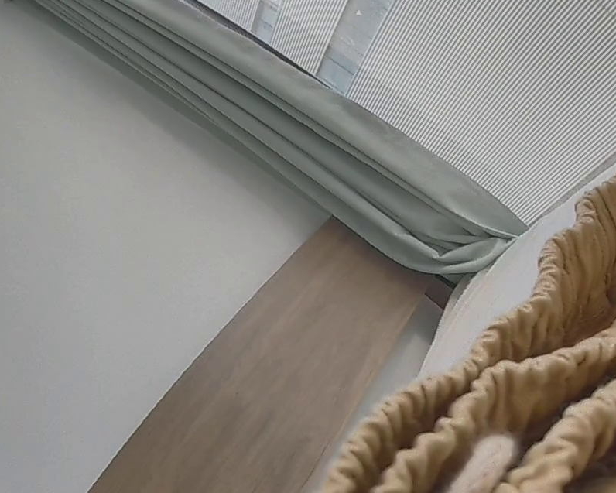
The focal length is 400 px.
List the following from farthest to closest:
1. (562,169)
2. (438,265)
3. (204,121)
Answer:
(204,121), (438,265), (562,169)

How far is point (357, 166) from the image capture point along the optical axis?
3.907 feet

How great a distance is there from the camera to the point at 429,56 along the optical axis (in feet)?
3.502

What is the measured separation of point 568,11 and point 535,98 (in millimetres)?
237

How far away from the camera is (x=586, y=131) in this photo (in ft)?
2.900

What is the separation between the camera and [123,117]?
1.446 m

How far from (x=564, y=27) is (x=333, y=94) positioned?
0.647 m

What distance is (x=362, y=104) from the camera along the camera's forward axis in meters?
1.283

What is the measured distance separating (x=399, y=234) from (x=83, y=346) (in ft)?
2.952

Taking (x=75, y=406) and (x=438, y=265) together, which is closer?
(x=75, y=406)

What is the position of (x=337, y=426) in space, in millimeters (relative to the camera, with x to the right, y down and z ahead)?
(60, 435, 919)

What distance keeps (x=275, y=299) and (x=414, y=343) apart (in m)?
0.443

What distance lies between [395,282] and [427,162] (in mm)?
376

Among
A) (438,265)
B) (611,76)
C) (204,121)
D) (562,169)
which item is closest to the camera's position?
(611,76)

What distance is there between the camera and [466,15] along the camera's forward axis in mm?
943

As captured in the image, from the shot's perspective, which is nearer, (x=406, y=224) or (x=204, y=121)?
(x=406, y=224)

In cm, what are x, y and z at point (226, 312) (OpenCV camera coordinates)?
(-22.1, 17.0, 108.3)

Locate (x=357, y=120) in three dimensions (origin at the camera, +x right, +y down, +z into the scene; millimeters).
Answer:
(131, -364, 1156)

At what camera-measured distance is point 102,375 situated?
0.910m

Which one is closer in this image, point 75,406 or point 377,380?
point 75,406

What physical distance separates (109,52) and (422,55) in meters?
1.227

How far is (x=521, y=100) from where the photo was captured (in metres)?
0.960

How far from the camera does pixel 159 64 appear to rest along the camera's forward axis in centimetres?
136.2
